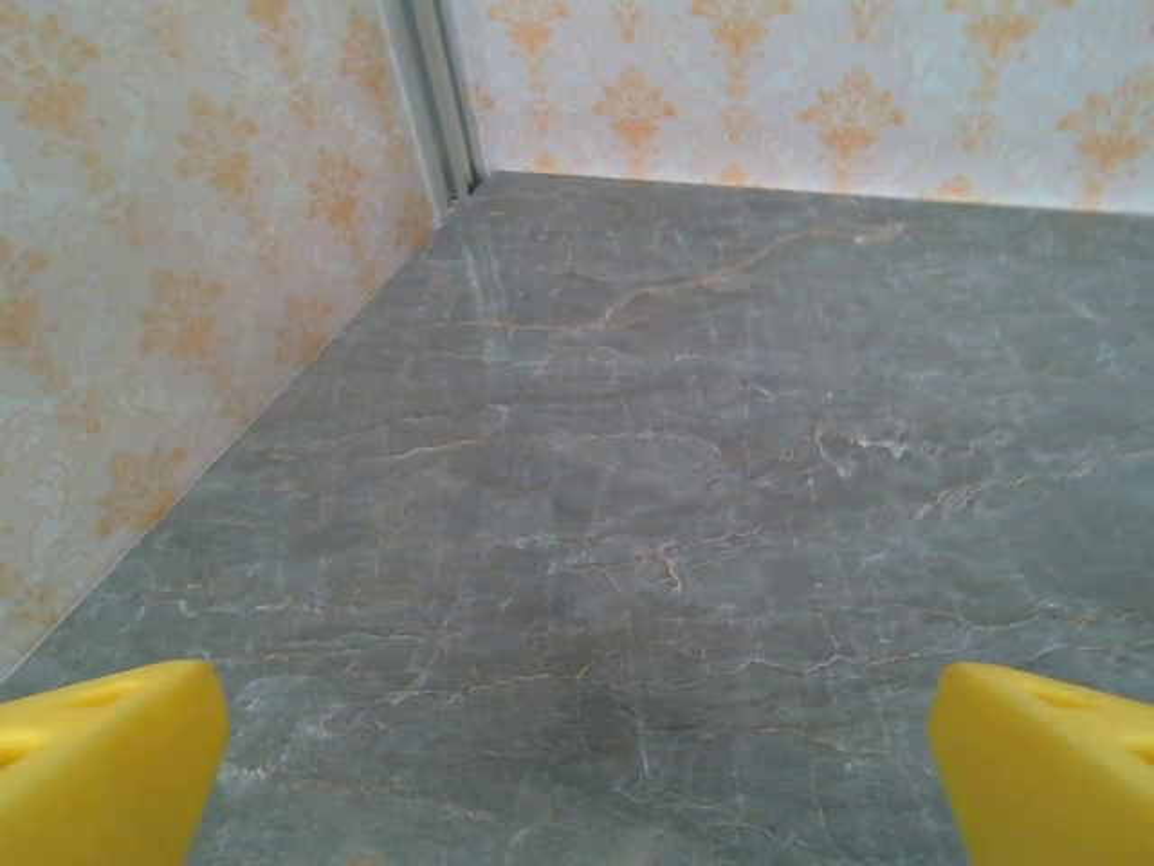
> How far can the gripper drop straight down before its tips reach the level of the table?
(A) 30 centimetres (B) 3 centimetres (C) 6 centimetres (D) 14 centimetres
D
